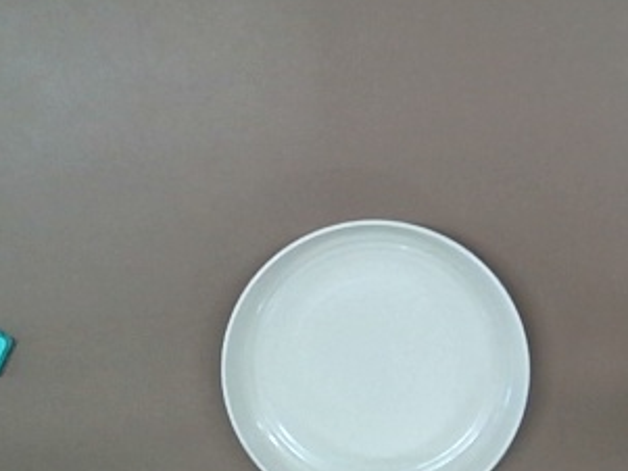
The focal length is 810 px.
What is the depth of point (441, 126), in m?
0.528
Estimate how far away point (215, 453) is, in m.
0.552
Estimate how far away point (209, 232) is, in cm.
53.7
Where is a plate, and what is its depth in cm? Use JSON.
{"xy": [374, 342], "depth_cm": 53.8}
